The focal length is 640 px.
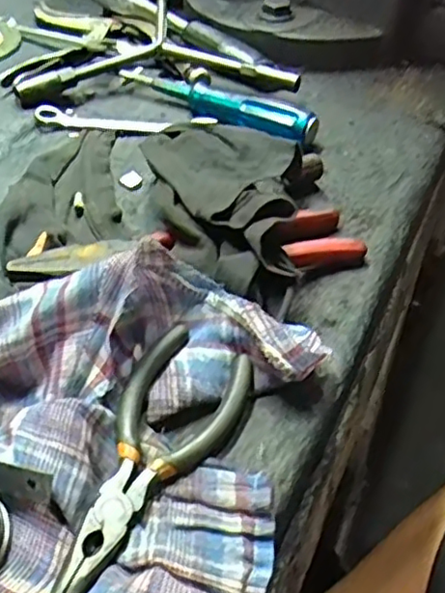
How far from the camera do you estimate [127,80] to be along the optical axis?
0.553 metres

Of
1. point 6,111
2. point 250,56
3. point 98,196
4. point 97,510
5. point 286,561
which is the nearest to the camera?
point 97,510

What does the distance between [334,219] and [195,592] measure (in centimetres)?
25.1

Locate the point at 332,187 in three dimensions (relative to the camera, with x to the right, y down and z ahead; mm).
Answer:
(75, -74, 448)

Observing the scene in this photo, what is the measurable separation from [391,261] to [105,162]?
0.212m

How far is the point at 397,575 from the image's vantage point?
1.569 feet

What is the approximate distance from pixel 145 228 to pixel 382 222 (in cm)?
15.2

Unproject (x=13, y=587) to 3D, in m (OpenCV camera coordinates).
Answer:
(-0.079, 0.111, 0.236)

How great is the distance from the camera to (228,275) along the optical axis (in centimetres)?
33.0

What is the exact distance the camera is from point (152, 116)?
1.685 feet

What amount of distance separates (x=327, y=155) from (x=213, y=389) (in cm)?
24.4

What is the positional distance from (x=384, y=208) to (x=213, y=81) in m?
0.217

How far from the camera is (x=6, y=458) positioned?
0.254m

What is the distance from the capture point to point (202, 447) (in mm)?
274

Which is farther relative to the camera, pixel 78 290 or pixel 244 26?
pixel 244 26

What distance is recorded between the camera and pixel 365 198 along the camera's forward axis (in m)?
0.438

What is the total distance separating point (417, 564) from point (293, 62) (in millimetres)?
428

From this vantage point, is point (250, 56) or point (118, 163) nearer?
point (118, 163)

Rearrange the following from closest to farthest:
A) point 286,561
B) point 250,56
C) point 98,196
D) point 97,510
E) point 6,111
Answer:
point 97,510
point 286,561
point 98,196
point 6,111
point 250,56

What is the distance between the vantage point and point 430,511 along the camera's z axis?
0.514 meters

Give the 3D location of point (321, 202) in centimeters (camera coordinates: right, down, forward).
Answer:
(6.7, -6.3, 44.1)

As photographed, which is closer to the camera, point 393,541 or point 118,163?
point 118,163

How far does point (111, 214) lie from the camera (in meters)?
0.407
